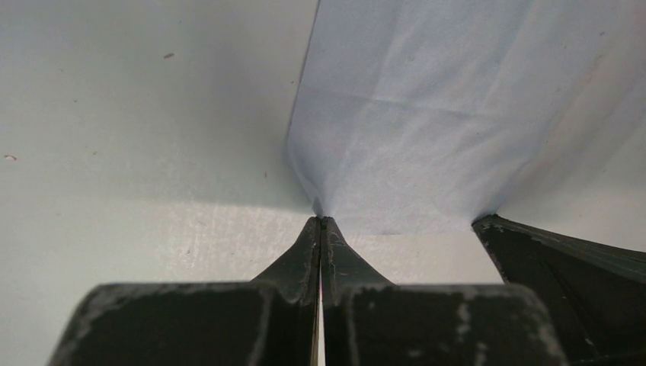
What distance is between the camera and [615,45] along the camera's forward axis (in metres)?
0.156

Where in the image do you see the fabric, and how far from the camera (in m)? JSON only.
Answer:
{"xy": [426, 114], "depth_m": 0.145}

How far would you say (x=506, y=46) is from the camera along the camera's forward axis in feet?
0.453

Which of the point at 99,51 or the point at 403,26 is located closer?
the point at 99,51

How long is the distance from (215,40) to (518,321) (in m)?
0.107

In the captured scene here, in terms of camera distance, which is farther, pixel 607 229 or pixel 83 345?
pixel 607 229

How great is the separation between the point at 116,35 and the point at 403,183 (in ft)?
0.427

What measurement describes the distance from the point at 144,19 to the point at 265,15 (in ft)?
0.116

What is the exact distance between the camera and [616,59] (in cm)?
16.1

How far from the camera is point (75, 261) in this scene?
133 mm

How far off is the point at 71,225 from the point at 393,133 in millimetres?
135

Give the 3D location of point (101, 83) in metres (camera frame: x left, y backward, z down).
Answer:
(0.069, -0.100, -0.031)

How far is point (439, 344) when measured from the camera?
1.16 inches

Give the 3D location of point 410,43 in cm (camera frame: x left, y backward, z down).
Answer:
(-3.2, -12.4, -5.4)

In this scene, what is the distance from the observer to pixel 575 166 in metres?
0.204

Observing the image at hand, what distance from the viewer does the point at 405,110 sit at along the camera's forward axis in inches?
5.53

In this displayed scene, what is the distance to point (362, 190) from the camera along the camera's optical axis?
160 millimetres

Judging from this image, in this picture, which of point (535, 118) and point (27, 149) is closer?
point (27, 149)
